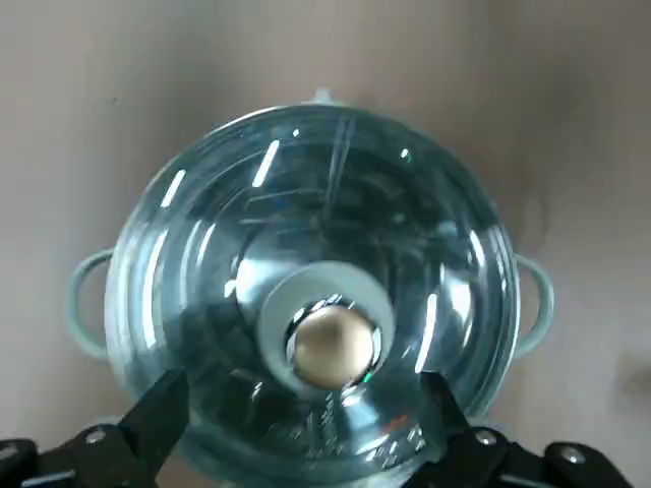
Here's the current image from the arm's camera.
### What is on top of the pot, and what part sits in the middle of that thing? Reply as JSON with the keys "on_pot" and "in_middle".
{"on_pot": "glass lid", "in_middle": "round knob"}

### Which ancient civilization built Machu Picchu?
The Inca

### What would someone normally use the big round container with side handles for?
Cooking food

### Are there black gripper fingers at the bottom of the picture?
Yes, two black gripper fingers reach in from the bottom.

### Distance to the surface at (54, 425) exceeds distance to the surface at (148, 197) by how much?
5.3 in

### Say how much deeper the surface at (346, 461) sits than the round knob at (331, 344).
3.1 in

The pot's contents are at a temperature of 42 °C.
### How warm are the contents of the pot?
The contents of the pot are at 42 °C.

